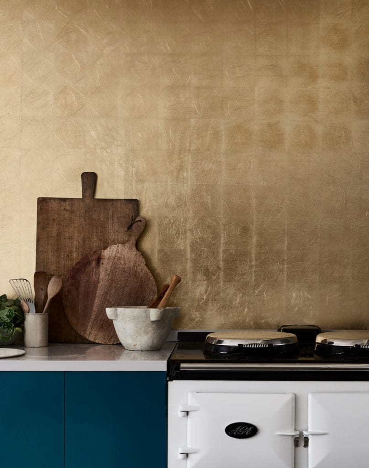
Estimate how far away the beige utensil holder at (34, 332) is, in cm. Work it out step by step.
Opposite edges: (36, 313), (36, 347)
Actual size across the line of sight ~ 13.0 cm
Size in the image = 347 - 313 = 34 px
Focal length ~ 500 px
Depth = focal length * actual size / size in the image = 500 * 13.0 / 34 = 191.2 cm
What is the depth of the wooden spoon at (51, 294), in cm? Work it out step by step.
Opposite edges: (58, 276), (44, 313)
Actual size across the line of sight ~ 15.4 cm
Size in the image = sqrt((58 - 44)**2 + (313 - 276)**2) = 40 px
Depth = focal length * actual size / size in the image = 500 * 15.4 / 40 = 192.5 cm
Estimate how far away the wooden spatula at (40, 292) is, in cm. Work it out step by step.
Opposite edges: (40, 271), (40, 313)
Actual size across the line of sight ~ 16.3 cm
Size in the image = 313 - 271 = 42 px
Depth = focal length * actual size / size in the image = 500 * 16.3 / 42 = 194.0 cm
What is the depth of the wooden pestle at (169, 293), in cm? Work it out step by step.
Opposite edges: (178, 275), (161, 309)
Actual size across the line of sight ~ 13.8 cm
Size in the image = sqrt((178 - 161)**2 + (309 - 275)**2) = 38 px
Depth = focal length * actual size / size in the image = 500 * 13.8 / 38 = 181.6 cm
